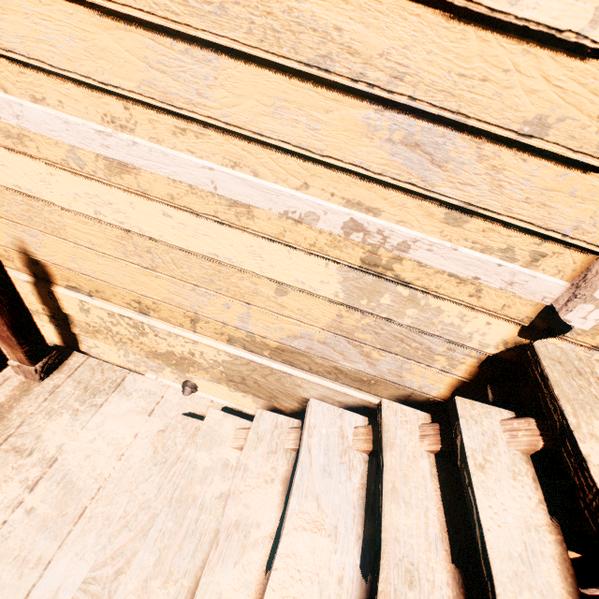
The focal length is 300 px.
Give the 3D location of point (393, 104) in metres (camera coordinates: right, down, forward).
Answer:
(0.27, -0.56, 0.87)

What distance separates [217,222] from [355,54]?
0.76m

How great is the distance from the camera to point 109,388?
209 cm

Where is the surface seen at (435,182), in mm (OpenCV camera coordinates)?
(438, -375, 964)

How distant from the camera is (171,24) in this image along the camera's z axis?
0.86 meters

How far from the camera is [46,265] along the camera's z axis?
1.75m

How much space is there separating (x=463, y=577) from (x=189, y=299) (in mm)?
1548

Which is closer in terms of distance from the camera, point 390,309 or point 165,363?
point 390,309

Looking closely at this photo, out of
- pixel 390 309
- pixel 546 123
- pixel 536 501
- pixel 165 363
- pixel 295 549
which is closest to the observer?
pixel 546 123

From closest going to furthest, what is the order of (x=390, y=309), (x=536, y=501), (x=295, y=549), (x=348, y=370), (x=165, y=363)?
(x=536, y=501) < (x=295, y=549) < (x=390, y=309) < (x=348, y=370) < (x=165, y=363)

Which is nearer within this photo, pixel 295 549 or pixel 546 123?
pixel 546 123

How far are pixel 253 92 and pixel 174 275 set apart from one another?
931 millimetres

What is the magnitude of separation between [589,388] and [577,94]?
917mm

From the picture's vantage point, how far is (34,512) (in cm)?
157

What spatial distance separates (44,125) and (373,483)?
1.91m

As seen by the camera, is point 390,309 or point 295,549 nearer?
point 295,549

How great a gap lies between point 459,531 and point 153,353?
192cm

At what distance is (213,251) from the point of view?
1364mm

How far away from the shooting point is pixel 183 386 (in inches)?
86.3

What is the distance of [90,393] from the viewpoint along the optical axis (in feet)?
6.70

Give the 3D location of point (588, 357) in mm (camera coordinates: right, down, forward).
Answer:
(1118, 223, 1159)

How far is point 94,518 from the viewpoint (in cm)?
160

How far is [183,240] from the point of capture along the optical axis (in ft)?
4.48
